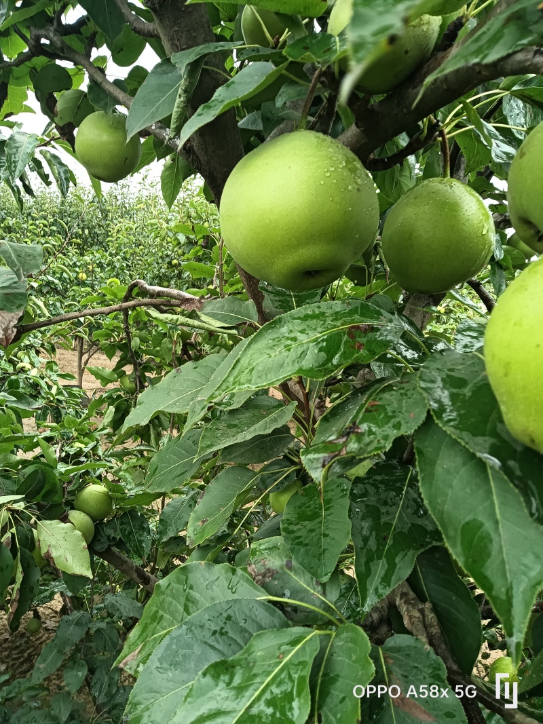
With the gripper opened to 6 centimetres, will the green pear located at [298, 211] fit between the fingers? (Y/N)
N
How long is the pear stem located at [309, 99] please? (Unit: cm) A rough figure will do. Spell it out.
four centimetres
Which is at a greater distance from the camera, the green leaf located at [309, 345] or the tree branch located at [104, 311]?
the tree branch
